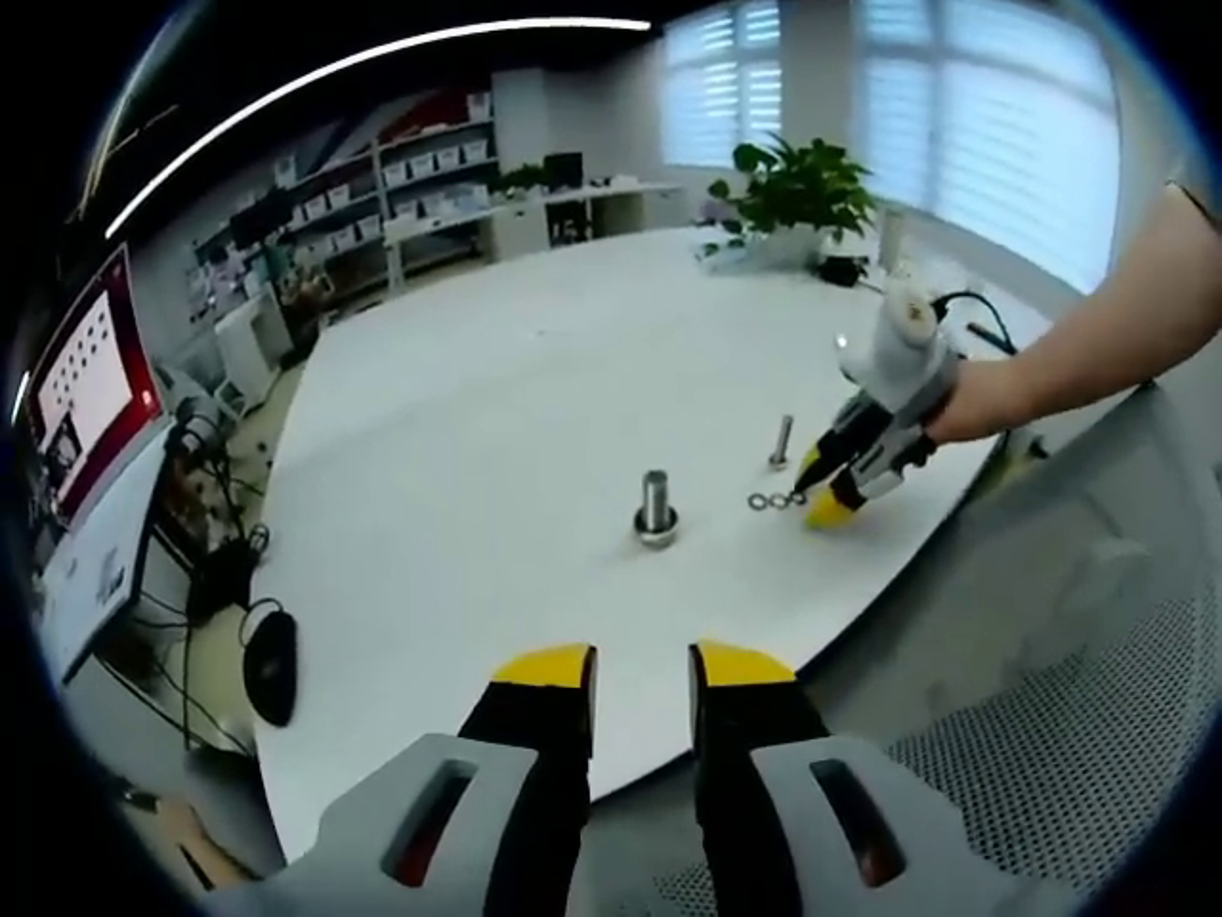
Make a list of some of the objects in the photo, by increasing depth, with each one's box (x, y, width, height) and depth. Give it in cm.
1. white desk: [256, 229, 737, 631]; 39.9 cm
2. green potted plant: [703, 134, 173, 133]; 71.0 cm
3. computer monitor: [542, 153, 42, 38]; 291.0 cm
4. white storage bin: [382, 160, 25, 27]; 320.1 cm
5. white storage bin: [411, 153, 26, 25]; 330.4 cm
6. white storage bin: [357, 214, 25, 27]; 344.1 cm
7. white storage bin: [462, 139, 27, 25]; 347.7 cm

